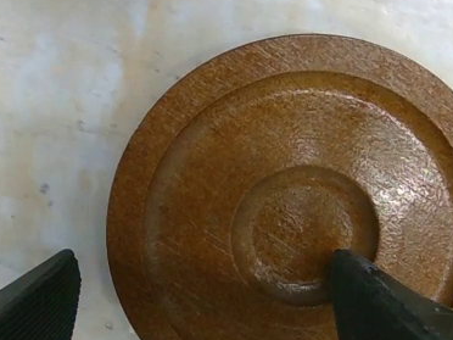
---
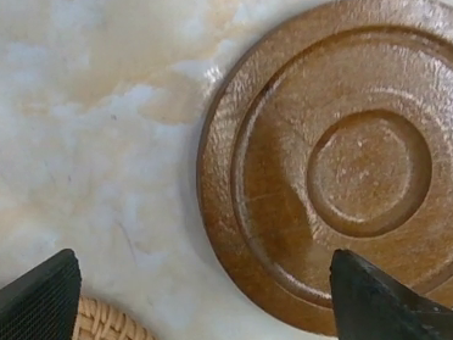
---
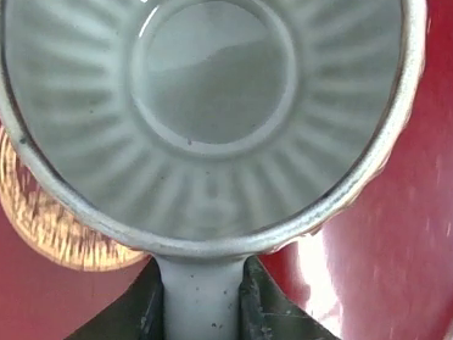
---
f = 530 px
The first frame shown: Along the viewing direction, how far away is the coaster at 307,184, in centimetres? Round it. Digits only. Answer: 15
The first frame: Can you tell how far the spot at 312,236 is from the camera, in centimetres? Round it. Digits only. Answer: 15
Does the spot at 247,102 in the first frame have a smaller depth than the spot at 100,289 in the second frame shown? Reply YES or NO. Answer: YES
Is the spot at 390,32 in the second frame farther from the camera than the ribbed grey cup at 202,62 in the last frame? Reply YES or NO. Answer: YES
